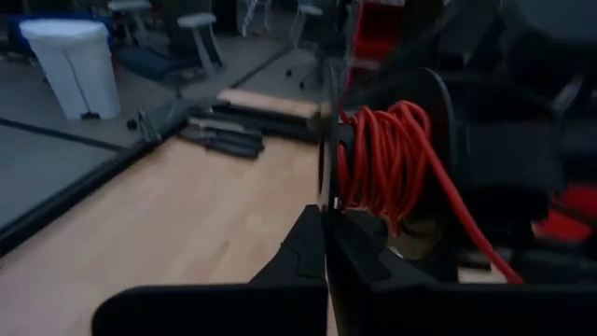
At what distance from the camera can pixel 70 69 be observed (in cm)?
199.5

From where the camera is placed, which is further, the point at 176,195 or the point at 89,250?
the point at 176,195

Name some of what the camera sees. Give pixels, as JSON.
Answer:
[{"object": "red cord", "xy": [379, 160]}]

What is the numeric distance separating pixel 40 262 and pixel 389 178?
0.379 meters

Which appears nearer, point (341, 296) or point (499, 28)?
point (341, 296)

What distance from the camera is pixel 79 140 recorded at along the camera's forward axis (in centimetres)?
197.0

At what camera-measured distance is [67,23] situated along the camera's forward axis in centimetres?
203.1

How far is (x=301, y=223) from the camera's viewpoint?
0.090 meters

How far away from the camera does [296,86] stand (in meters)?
2.982

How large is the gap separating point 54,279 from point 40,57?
2323 millimetres

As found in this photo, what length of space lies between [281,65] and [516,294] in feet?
12.041

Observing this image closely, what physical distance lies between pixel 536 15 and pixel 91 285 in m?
0.408

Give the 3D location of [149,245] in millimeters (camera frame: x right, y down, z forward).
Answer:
(-171, 85, 340)

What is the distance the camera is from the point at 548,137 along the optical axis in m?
0.136

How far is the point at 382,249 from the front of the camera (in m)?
0.073

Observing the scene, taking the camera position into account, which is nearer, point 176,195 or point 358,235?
point 358,235

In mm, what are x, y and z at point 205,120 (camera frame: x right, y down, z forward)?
(-180, -94, 572)

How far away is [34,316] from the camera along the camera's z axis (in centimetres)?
26.8
